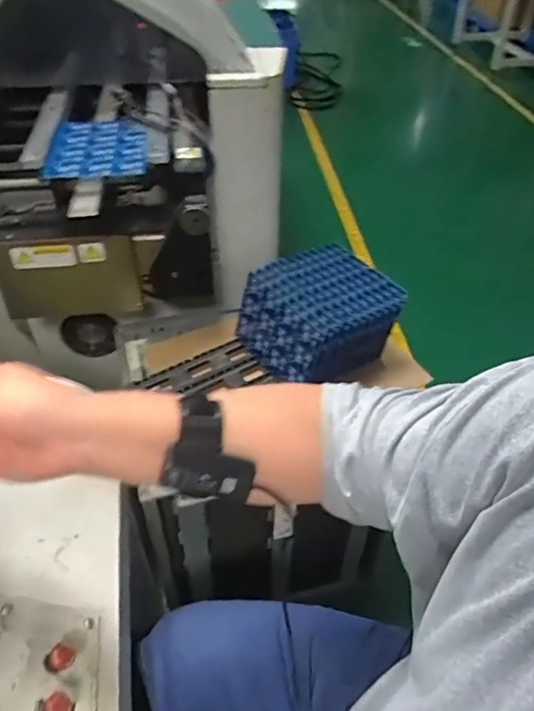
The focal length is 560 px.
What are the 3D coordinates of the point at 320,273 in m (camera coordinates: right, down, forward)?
(0.090, -0.138, 0.939)

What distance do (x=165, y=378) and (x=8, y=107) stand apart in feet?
1.878

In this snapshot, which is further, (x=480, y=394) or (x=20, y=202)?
(x=20, y=202)

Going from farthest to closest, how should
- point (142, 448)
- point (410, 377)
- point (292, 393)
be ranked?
point (410, 377)
point (292, 393)
point (142, 448)

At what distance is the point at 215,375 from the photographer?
0.948 m

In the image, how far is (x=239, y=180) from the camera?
113.8 cm

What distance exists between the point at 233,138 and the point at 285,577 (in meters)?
0.886

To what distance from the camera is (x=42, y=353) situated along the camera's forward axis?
4.354 ft

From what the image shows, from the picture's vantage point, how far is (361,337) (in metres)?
0.905

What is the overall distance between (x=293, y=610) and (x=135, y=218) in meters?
0.669

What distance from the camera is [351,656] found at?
0.619 meters

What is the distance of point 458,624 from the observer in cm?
33.1

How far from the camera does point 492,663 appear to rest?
28.7 cm

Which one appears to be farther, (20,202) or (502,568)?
(20,202)

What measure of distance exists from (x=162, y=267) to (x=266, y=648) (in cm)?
60.9

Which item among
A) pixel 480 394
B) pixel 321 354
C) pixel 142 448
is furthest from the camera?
pixel 321 354

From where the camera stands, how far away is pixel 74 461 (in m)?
0.424

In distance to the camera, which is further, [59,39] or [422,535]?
[59,39]

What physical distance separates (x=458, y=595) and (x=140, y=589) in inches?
28.26

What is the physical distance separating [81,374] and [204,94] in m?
0.719

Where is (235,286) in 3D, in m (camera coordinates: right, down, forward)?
(-0.070, -0.153, 1.231)

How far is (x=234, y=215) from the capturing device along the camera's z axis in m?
1.180

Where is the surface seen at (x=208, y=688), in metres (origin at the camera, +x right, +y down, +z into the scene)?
(-0.065, 0.365, 0.610)
